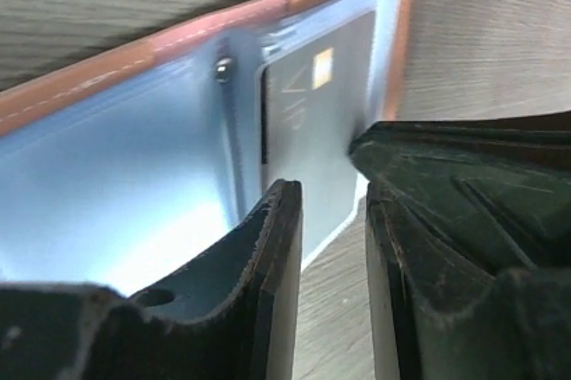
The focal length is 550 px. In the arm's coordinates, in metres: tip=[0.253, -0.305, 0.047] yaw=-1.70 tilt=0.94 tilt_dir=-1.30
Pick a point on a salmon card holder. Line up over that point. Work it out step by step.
Salmon card holder: at (106, 170)
Going straight down, the gripper lands at: (283, 170)
Error right in the image ≈ -0.047 m
Error up in the image ≈ 0.023 m
Image right, in the arm's axes = (cos(yaw), sin(yaw)) = (cos(-1.70), sin(-1.70)) = (-0.129, -0.992)
Image up, in the arm's axes = (-sin(yaw), cos(yaw)) = (0.992, -0.129)
Move = error right * image right + error up * image up = -0.047 * (-0.129, -0.992) + 0.023 * (0.992, -0.129) = (0.029, 0.044) m
New position = tip + move = (0.253, -0.305) + (0.029, 0.044) = (0.282, -0.261) m
Distance to move = sqrt(0.029^2 + 0.044^2) = 0.053 m
Lined up before the move (within 0.02 m)? 0.053 >= 0.02, so no
